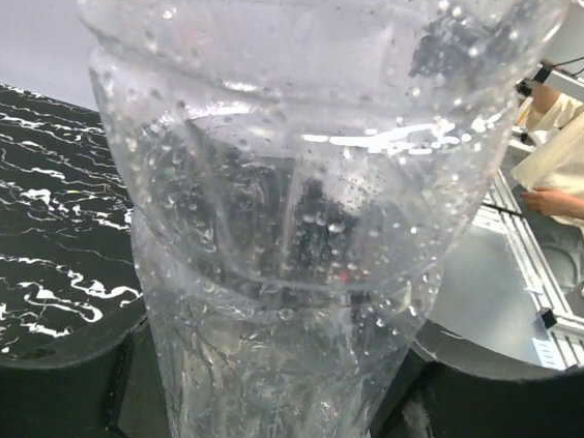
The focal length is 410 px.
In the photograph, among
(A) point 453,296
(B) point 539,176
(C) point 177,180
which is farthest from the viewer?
(B) point 539,176

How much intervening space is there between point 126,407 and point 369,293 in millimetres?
56

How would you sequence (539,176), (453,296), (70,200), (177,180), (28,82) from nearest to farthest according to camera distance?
(177,180), (70,200), (453,296), (28,82), (539,176)

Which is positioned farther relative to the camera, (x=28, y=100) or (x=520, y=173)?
(x=520, y=173)

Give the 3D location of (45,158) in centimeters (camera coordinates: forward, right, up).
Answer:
(66.7, -41.6, 10.1)

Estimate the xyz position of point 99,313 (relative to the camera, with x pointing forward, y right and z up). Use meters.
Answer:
(0.504, -0.246, -0.121)

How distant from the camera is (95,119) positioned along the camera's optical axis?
779 mm

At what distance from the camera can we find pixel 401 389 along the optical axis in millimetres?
85

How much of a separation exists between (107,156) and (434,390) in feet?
2.461

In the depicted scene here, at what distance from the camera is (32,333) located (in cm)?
46.0

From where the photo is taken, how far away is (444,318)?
680 millimetres

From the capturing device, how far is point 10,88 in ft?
2.532

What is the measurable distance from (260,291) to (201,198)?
0.023 m

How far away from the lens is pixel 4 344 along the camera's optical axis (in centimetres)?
44.4

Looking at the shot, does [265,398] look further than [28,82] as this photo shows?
No

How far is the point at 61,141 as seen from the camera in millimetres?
708

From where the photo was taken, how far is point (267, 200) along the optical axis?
0.083 m

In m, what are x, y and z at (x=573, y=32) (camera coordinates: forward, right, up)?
(0.804, 0.547, 0.362)

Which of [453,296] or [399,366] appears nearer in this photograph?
[399,366]

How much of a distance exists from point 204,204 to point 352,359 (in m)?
0.046

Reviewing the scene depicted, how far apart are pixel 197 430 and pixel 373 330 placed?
0.051m

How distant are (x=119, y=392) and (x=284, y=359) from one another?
34 mm

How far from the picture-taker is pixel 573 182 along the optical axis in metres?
1.212
